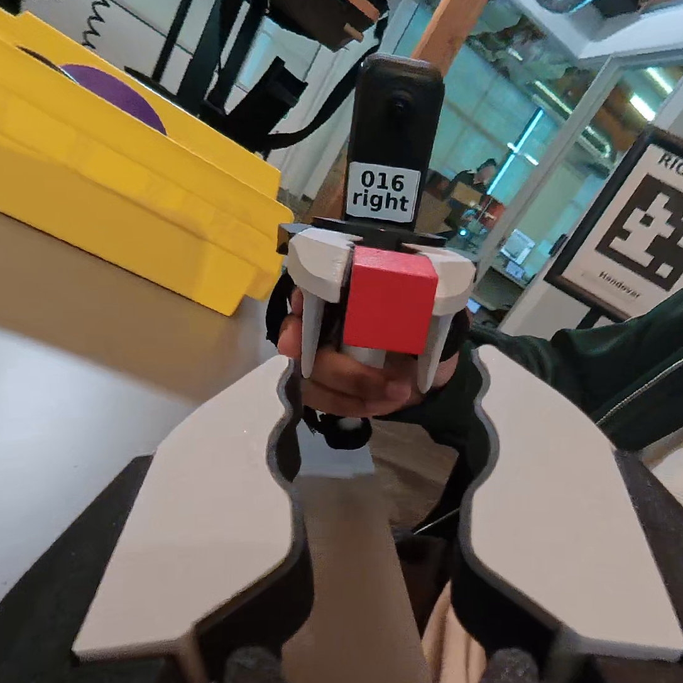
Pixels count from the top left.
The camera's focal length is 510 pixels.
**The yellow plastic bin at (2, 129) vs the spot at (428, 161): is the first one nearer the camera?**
No.

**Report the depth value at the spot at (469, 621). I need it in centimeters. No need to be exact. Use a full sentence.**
The distance between the lens and the spot at (469, 621) is 7 centimeters.

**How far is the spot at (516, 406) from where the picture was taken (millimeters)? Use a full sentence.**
The spot at (516, 406) has a depth from the camera of 100 millimeters.

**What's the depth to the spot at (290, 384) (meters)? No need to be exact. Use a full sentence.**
Relative to the camera, the spot at (290, 384) sits at a depth of 0.12 meters.

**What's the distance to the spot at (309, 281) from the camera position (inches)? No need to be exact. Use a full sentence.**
Seen from the camera, the spot at (309, 281) lies at a depth of 7 inches.

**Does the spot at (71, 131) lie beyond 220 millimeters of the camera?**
Yes.

